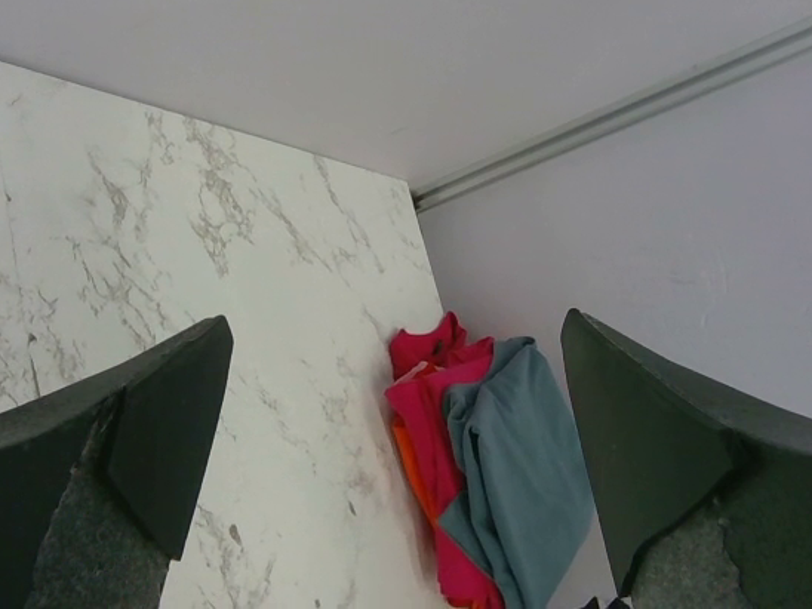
> how far do I still have to push forward to be even with the blue-grey cloth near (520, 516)
Still 0.069 metres.
> The gripper must shift which way to line up with the blue-grey cloth, left or right?
Going by the photo, right.
